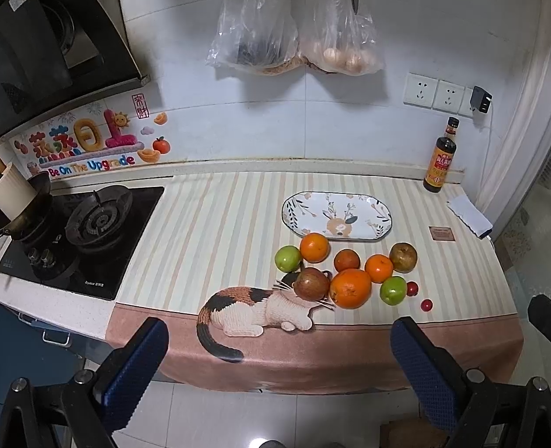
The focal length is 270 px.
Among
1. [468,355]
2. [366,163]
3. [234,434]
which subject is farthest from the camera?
[234,434]

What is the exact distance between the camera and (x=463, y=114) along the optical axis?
0.587 metres

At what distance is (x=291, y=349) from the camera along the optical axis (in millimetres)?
456

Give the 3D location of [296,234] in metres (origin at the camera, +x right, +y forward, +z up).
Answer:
(0.051, 0.643, -0.026)

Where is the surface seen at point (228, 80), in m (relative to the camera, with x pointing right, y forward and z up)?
(-0.120, 0.615, 0.368)

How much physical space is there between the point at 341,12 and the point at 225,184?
0.562m

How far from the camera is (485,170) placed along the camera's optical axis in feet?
2.134

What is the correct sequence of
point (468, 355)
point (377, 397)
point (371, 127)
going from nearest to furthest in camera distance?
point (468, 355)
point (371, 127)
point (377, 397)

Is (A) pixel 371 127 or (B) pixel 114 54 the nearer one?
(B) pixel 114 54

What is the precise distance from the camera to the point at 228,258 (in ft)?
1.984

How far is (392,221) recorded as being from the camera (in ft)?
2.160

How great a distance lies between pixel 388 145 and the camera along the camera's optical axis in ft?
2.352

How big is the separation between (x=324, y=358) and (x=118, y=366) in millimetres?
440

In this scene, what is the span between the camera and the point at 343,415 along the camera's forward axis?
0.932 m

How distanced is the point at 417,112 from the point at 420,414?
4.075 ft

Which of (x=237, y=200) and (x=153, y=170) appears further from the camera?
(x=153, y=170)

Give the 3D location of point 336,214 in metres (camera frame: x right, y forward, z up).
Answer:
(0.154, 0.674, 0.025)

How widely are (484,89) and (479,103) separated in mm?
75

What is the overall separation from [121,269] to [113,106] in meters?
0.490

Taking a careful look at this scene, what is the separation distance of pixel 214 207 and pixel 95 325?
17.23 inches

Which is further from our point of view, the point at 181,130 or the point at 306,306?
the point at 181,130

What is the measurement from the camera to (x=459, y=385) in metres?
0.060

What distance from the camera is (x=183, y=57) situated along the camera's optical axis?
562 millimetres
